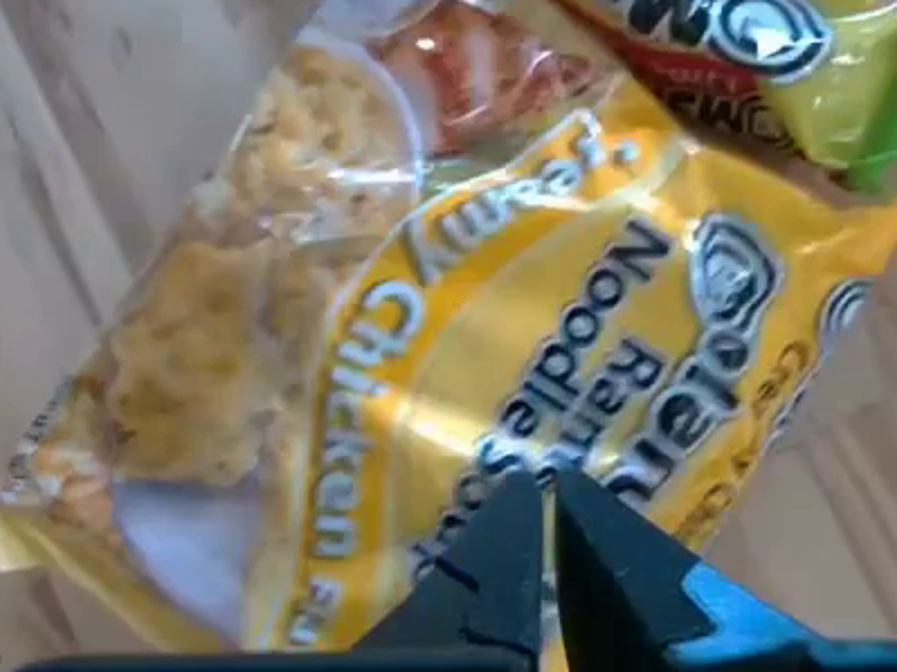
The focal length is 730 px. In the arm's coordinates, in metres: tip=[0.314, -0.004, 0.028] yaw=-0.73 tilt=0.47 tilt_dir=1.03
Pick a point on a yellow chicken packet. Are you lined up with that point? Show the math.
Yellow chicken packet: pixel (428, 376)
Going straight down, the gripper lands at: (555, 485)
Gap right in the picture ~ -0.019 m
Gap up in the picture ~ 0.018 m
Picture right, in the arm's axes = (cos(yaw), sin(yaw)) = (cos(-0.73), sin(-0.73)) = (0.745, -0.667)
Picture up, in the arm's axes = (-sin(yaw), cos(yaw)) = (0.667, 0.745)
Move = gap right * picture right + gap up * picture up = -0.019 * (0.745, -0.667) + 0.018 * (0.667, 0.745) = (-0.002, 0.026) m
Target = tip + move = (0.314, -0.004) + (-0.002, 0.026) = (0.312, 0.022) m
Length of the move = sqrt((-0.002)**2 + 0.026**2) = 0.026 m
Lined up (within 0.02 m)? 0.026 >= 0.02, so no
